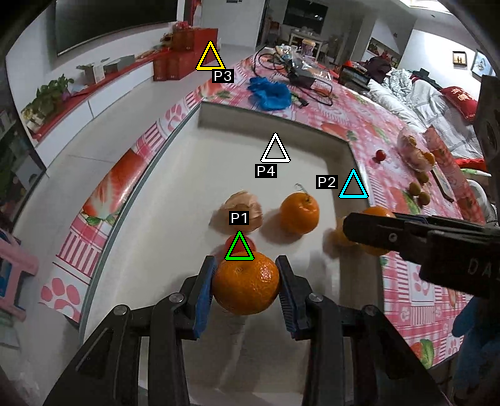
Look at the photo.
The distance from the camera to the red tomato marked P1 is 0.132 meters.
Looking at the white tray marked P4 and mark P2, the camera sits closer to mark P2.
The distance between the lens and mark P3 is 2.004 meters.
